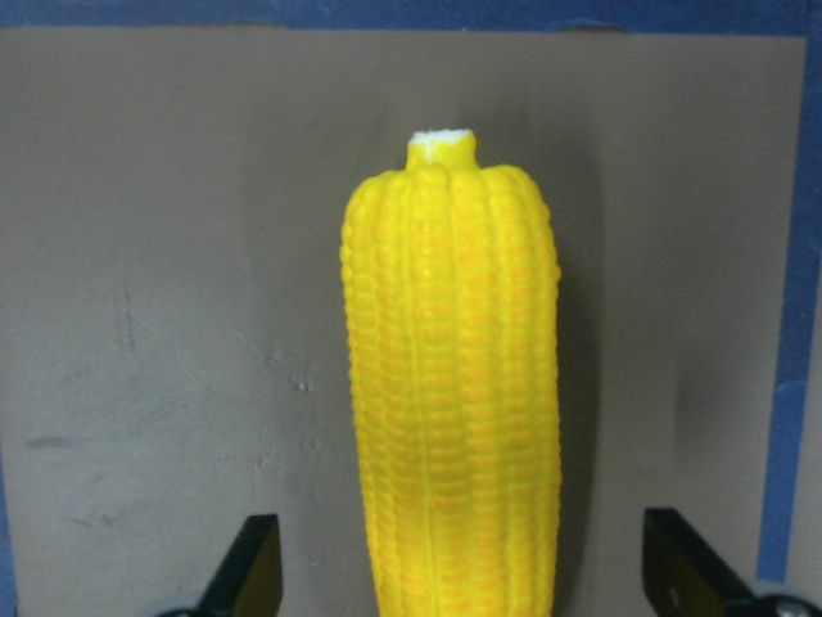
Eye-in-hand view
Before grasping the corn at pixel (450, 256), what lateral and vertical alignment move is needed? Give it in centimetres.
Answer:
left 0.4 cm, up 7.2 cm
